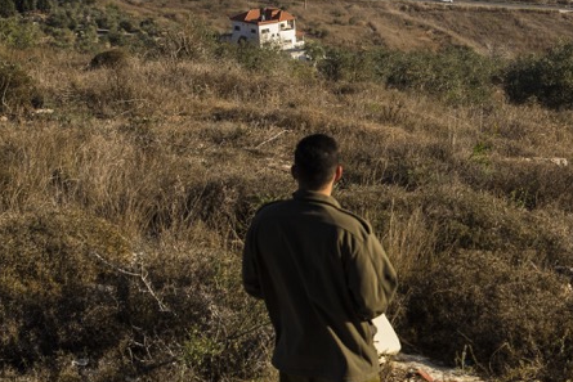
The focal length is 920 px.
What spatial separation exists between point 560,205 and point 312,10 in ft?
133

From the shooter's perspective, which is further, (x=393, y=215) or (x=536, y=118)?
(x=536, y=118)

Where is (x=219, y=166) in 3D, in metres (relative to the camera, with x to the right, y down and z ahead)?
(-0.50, -0.19, 7.16)

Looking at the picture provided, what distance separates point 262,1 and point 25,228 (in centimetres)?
4466

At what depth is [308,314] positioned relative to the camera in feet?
9.55

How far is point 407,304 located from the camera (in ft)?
16.4

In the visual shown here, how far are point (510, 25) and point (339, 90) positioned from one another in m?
35.4

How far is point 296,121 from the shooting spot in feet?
30.6

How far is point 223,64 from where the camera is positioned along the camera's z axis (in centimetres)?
1289

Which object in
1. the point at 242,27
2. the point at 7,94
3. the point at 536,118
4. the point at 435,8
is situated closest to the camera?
the point at 7,94

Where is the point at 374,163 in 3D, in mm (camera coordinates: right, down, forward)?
(717, -221, 7479)

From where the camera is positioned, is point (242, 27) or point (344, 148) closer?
point (344, 148)

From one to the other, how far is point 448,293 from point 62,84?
6.90 meters

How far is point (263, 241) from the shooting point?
2.97m

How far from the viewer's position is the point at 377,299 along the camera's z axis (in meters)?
2.86

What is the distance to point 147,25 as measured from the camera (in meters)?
35.9

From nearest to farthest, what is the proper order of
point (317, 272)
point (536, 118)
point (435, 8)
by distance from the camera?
point (317, 272) → point (536, 118) → point (435, 8)

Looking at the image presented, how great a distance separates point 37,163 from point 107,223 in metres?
1.72

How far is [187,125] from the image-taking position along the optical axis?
9.03 metres

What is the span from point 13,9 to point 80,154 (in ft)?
111

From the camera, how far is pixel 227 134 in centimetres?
859

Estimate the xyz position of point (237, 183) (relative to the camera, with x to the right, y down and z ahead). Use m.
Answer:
(-0.33, -0.06, 6.56)

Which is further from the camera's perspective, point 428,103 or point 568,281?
point 428,103
